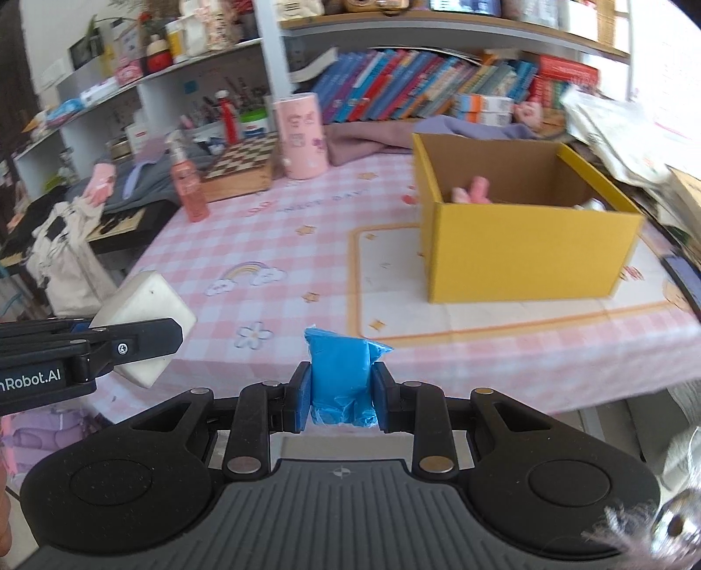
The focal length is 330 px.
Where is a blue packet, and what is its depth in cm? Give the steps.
Location: (340, 377)
Edges: (332, 424), (349, 336)
Size in pixels = sqrt((349 - 332)^2 + (424 - 336)^2) = 90 px
Physical size ≈ 3.8 cm
Depth = focal length * physical size / size in pixels = 330 * 3.8 / 90 = 13.9 cm
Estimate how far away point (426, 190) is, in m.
0.315
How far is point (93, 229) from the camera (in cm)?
59.4
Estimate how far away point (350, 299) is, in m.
0.353
